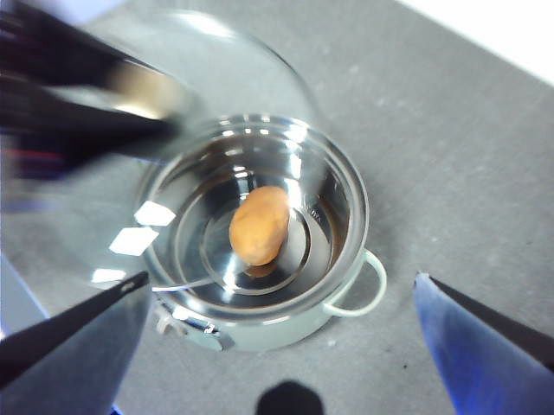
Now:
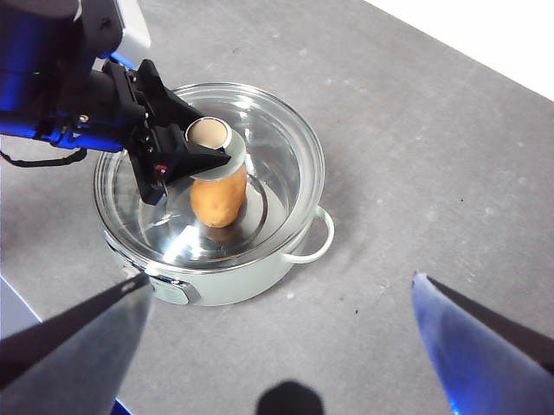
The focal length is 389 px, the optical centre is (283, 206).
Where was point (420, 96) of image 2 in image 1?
[483, 121]
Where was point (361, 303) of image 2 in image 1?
[410, 356]
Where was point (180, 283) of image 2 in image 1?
[214, 331]
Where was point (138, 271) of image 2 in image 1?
[169, 313]
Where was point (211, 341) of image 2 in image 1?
[244, 387]
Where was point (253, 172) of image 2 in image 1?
[297, 205]
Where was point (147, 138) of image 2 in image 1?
moved
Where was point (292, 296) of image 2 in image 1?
[333, 344]
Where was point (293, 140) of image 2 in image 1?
[344, 175]
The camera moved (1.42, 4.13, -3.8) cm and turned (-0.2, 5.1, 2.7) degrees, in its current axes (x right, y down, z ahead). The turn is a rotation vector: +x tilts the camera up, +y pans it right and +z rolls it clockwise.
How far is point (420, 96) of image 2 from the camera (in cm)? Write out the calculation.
In image 1: (483, 121)
Lens distortion: small
Without the rotation = (483, 121) rotated by (0.2, -5.1, -2.7) degrees = (437, 115)
Parallax in y = 115 - 96 = 19 px
Pixels from centre = 115 - 206 = -91 px
Depth = (focal length * move down - pixels from centre * move ahead) / parallax = (389 * 4.13 - (-91) * (-3.8)) / 19 = (1606.57 - 345.8) / 19 = 1260.77 / 19 = 66.4 cm
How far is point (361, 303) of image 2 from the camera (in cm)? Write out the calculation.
In image 1: (410, 356)
Lens distortion: small
Without the rotation = (410, 356) rotated by (0.2, -5.1, -2.7) degrees = (379, 346)
Parallax in y = 346 - 303 = 43 px
Pixels from centre = 346 - 206 = 140 px
Depth = (focal length * move down - pixels from centre * move ahead) / parallax = (389 * 4.13 - 140 * (-3.8)) / 43 = (1606.57 - (-532)) / 43 = 2138.57 / 43 = 49.7 cm
